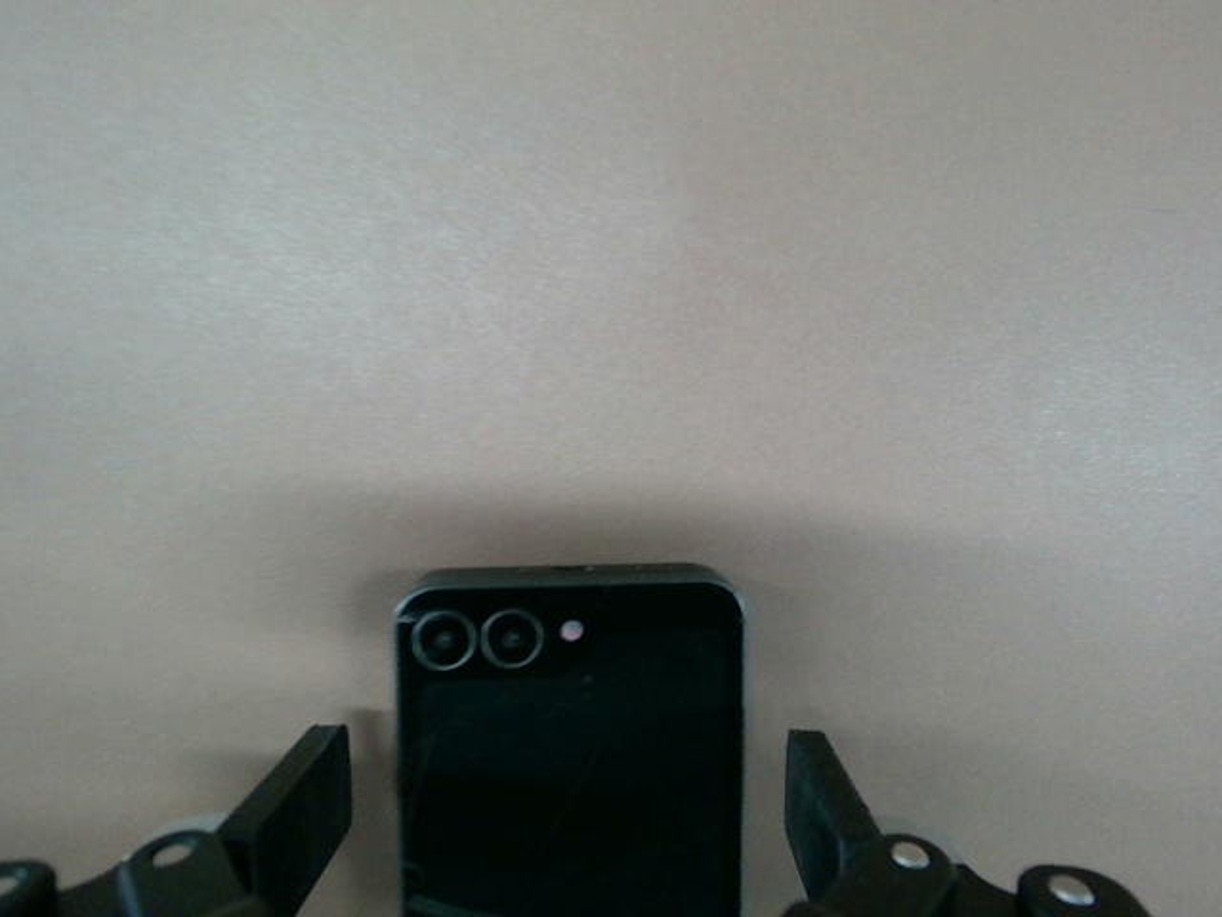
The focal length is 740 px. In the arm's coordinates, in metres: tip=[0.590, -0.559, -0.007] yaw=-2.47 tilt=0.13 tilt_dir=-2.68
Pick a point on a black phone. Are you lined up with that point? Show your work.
Black phone: pixel (569, 696)
Spot straight below the gripper: (570, 746)
Gap right in the picture ≈ -0.001 m
Gap up in the picture ≈ 0.021 m
Picture right, in the arm's axes = (cos(yaw), sin(yaw)) = (cos(-2.47), sin(-2.47)) = (-0.783, -0.622)
Picture up, in the arm's axes = (-sin(yaw), cos(yaw)) = (0.622, -0.783)
Move = gap right × picture right + gap up × picture up = -0.001 × (-0.783, -0.622) + 0.021 × (0.622, -0.783) = (0.014, -0.016) m
Target = tip + move = (0.590, -0.559) + (0.014, -0.016) = (0.604, -0.575) m
Length of the move = √(0.014² + (-0.016)²) = 0.021 m
Lined up (within 0.02 m)? 0.021 ≥ 0.02, so no
